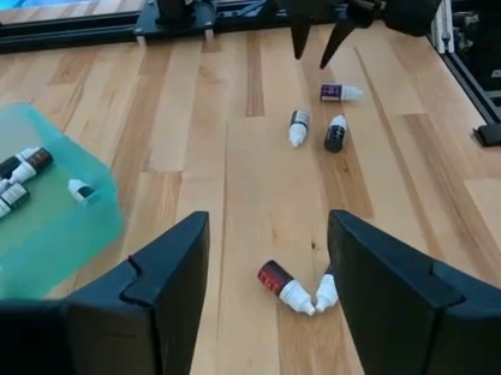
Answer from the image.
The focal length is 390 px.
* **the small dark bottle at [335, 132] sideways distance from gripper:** Right 9 cm.
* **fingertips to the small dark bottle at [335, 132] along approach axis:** 29 cm.
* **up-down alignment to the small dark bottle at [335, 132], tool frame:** Down 5 cm.
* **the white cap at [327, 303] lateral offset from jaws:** Right 5 cm.
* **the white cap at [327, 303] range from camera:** 28 cm.
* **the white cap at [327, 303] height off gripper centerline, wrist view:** Down 13 cm.
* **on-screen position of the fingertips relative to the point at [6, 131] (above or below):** Below.
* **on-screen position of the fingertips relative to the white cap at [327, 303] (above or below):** Above.
